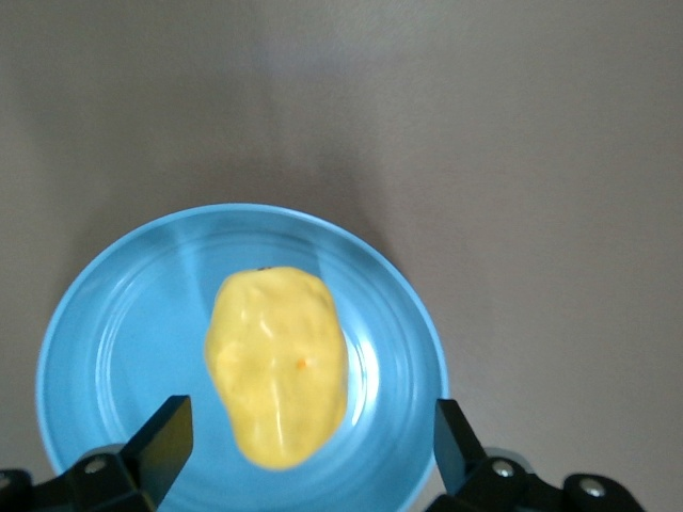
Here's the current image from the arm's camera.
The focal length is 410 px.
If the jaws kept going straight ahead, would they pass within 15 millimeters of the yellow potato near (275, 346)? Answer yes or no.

No.

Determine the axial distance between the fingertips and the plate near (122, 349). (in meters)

0.051 meters.

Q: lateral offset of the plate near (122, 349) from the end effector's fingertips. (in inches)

4.1 inches to the left.

